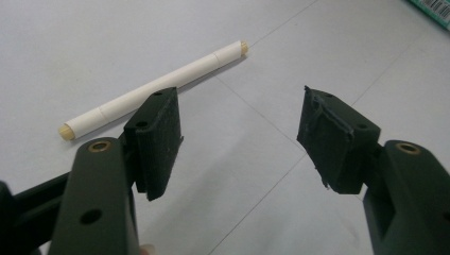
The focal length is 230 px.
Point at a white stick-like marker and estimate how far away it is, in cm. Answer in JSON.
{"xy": [83, 124], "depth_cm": 15.2}
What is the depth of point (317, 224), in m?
0.13
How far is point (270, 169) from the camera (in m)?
0.14
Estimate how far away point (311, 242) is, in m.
0.12
